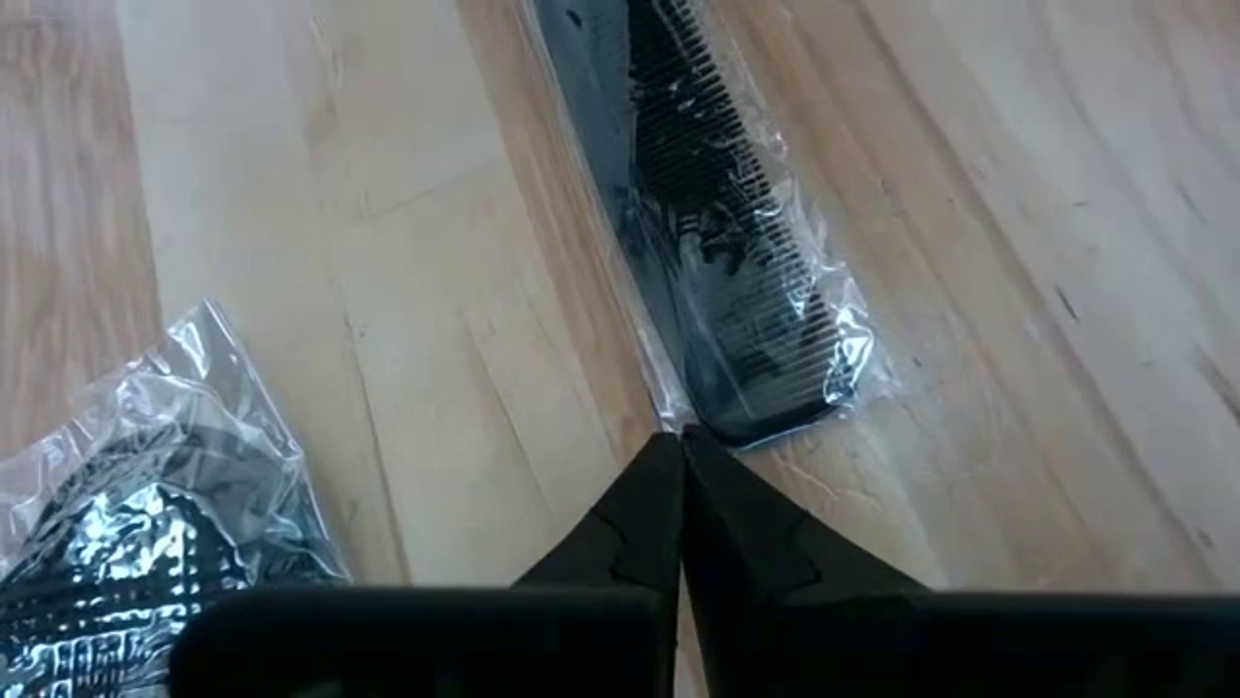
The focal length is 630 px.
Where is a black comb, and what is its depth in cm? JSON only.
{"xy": [768, 355], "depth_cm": 8.4}
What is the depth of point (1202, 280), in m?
0.075
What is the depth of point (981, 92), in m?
0.085
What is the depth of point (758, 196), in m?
0.089
